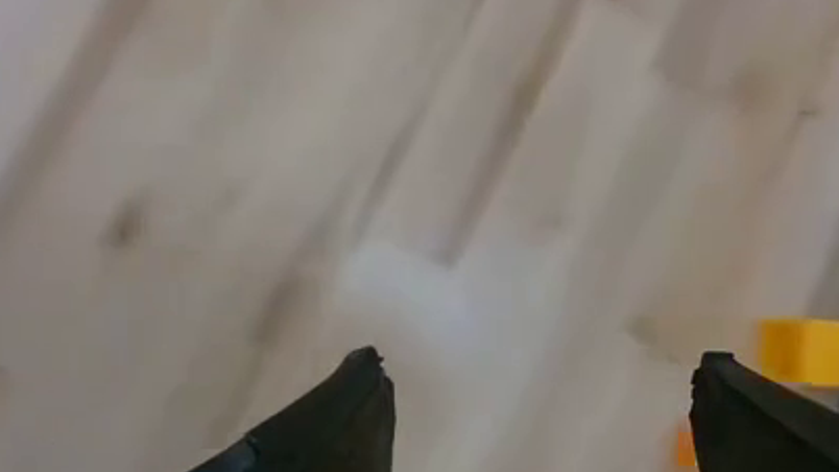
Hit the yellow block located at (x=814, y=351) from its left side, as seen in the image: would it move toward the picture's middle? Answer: no
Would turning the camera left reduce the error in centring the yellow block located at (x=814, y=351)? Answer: no
